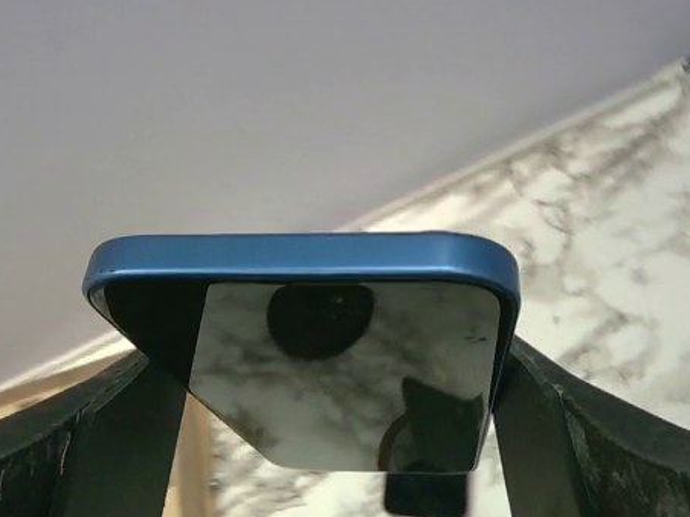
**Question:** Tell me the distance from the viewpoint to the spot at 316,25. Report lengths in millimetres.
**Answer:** around 421 millimetres

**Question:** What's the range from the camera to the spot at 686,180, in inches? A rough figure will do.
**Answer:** around 21 inches

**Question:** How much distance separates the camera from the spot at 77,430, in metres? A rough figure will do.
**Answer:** around 0.09 metres

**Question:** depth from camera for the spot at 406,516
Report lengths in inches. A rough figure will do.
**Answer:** around 19 inches

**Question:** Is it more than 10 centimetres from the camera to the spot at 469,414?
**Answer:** yep

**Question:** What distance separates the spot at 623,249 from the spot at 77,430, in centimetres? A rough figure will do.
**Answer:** around 51 centimetres

